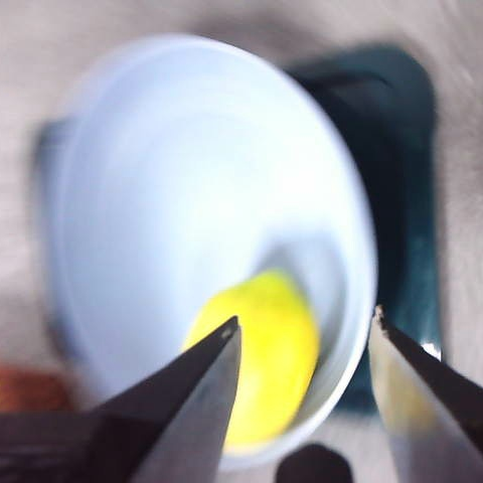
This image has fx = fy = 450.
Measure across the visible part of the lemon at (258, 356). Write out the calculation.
Actual size: about 6.3 cm
Edge pixels: (231, 288), (286, 427)
Size in the image = sqrt((286 - 231)^2 + (427 - 288)^2) = 149 px
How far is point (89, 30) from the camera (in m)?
0.269
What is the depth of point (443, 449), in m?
0.084
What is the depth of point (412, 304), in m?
0.188
